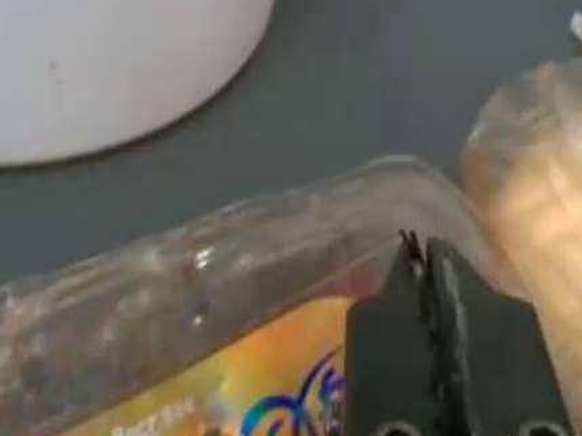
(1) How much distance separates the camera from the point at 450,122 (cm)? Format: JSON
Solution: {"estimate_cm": 24.3}
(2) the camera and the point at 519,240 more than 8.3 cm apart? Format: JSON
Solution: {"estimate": true}
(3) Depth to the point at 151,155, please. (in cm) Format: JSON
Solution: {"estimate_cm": 22.1}
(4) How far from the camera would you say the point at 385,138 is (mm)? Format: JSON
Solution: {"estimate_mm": 235}
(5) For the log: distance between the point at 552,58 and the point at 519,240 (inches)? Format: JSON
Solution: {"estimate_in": 5.4}
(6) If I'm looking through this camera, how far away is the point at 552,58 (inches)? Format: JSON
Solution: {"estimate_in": 10.9}
